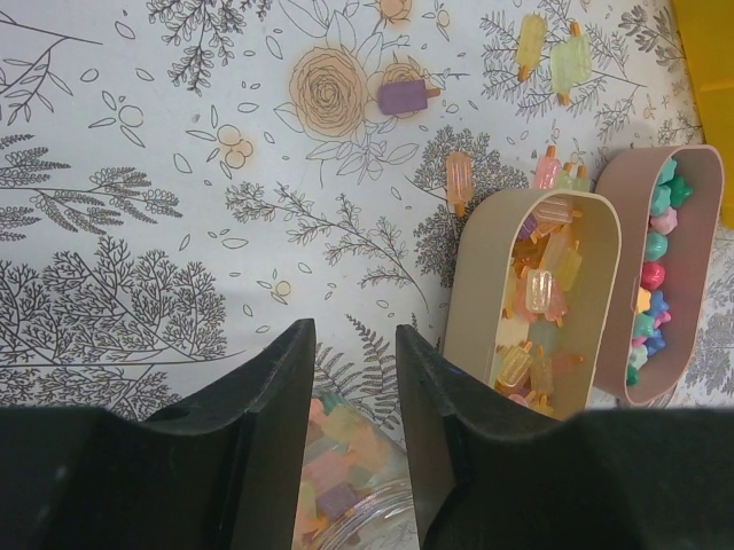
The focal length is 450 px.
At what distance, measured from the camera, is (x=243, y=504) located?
0.206 feet

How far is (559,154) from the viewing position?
0.29 metres

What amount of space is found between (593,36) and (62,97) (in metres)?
0.30

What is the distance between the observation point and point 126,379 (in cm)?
18.6

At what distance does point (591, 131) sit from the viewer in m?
0.30

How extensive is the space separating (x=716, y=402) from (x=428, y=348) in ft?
1.95

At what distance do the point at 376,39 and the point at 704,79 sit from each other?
289 millimetres

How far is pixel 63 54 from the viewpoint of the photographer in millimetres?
153

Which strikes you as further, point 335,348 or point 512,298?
point 512,298

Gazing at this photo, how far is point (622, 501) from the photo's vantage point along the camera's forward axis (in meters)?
0.03

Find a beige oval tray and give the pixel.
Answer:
(482, 292)

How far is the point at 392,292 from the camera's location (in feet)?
0.81

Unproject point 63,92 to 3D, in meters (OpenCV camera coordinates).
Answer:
(-0.103, -0.065, 0.155)

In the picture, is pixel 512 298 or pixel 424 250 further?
pixel 512 298

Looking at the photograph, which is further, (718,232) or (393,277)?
(718,232)

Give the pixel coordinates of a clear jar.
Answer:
(338, 470)

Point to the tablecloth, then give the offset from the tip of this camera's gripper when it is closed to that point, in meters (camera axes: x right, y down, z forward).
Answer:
(379, 212), offset (0.012, -0.052, 0.082)

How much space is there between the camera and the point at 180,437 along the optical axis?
0.04 metres

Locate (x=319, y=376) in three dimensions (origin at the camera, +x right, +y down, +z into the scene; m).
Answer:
(-0.020, 0.050, 0.234)

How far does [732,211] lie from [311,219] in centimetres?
42.3
